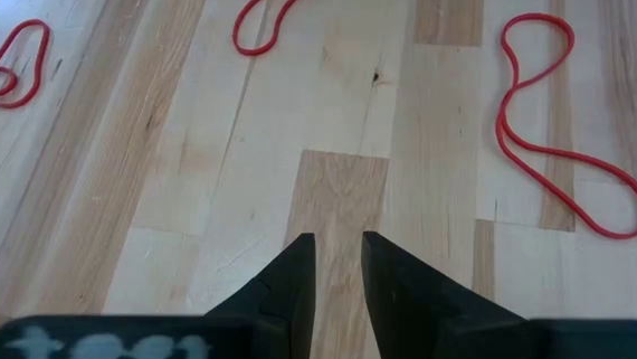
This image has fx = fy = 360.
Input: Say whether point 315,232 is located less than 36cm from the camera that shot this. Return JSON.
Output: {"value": true}
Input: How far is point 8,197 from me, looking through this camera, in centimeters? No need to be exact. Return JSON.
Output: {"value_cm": 21}
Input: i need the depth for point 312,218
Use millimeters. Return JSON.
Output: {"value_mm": 184}
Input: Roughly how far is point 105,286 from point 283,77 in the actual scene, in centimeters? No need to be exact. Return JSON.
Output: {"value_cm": 15}
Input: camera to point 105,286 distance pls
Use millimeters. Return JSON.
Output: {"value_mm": 185}
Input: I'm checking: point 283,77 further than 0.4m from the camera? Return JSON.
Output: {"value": false}
